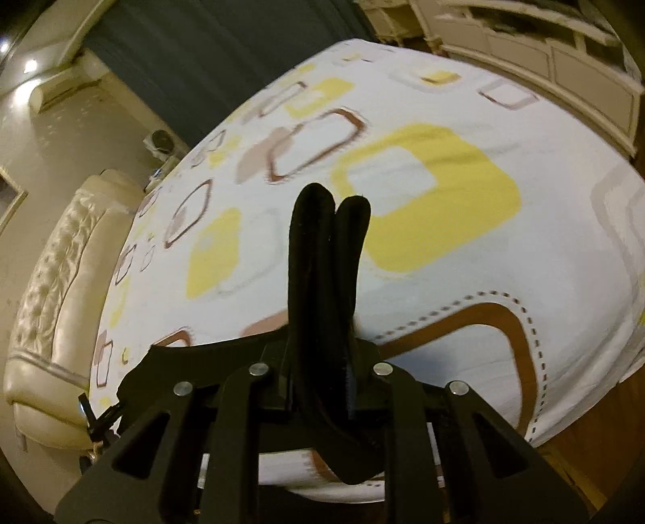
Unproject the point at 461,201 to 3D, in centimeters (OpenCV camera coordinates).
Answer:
(16.6, -7.0, 25.5)

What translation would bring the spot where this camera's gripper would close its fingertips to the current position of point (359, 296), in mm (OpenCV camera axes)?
(41, 3, 145)

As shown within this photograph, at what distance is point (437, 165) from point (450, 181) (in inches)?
1.46

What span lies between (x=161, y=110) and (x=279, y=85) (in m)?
2.194

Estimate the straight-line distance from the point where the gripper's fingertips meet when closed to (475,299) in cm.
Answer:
16.3

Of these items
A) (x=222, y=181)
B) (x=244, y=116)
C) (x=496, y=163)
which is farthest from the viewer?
(x=244, y=116)

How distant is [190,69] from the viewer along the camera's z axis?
183.7 cm

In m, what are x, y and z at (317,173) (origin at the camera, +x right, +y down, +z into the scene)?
(-0.007, -0.155, 0.428)

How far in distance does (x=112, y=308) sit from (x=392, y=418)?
1353 mm

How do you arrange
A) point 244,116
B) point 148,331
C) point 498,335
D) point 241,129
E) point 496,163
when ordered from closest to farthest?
1. point 498,335
2. point 496,163
3. point 148,331
4. point 241,129
5. point 244,116

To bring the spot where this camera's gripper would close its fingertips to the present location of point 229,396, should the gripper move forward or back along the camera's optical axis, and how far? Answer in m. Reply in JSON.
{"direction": "back", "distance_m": 0.068}

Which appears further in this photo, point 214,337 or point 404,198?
point 214,337

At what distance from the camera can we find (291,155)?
1.703 ft

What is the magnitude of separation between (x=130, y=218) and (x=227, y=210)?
1485 millimetres

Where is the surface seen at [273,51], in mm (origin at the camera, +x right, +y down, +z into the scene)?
(-523, -2232, 1918)

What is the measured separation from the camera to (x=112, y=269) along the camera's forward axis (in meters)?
1.153

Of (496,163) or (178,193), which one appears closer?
(496,163)

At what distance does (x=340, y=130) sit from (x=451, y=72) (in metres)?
0.315

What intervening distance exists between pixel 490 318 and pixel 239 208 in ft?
1.684

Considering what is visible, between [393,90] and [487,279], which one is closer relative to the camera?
[487,279]

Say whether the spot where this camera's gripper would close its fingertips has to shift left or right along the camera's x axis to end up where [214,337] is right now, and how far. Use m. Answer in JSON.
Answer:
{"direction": "left", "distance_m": 0.181}

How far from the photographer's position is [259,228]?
0.447m

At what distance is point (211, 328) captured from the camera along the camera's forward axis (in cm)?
38.8

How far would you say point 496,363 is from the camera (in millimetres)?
164

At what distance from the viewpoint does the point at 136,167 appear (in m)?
1.910

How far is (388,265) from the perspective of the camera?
0.272 metres

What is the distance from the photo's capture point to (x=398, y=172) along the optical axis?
1.075ft
